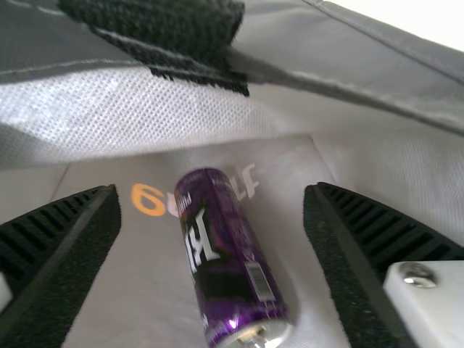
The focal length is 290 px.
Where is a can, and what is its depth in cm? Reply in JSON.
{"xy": [242, 306], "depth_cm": 16.7}
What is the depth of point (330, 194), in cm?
10.3
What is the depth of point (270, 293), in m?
0.174
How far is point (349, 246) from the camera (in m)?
0.078
